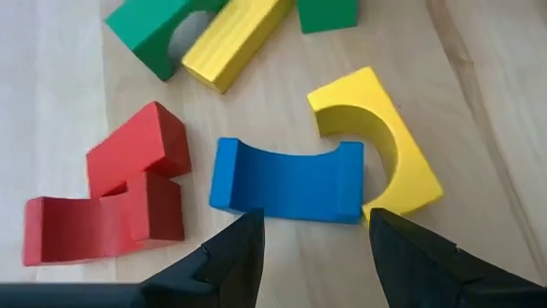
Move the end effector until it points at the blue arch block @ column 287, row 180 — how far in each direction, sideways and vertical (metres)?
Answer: 0.011 meters left, then 0.006 meters up
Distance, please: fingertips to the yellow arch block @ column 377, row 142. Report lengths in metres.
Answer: 0.054 meters
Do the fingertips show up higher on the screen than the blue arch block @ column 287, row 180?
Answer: no
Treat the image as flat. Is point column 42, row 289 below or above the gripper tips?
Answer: below
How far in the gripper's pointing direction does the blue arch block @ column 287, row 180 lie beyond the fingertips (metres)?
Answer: 0.031 meters
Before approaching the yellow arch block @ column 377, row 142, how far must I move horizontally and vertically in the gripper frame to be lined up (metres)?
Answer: 0.030 meters right, then 0.021 meters up
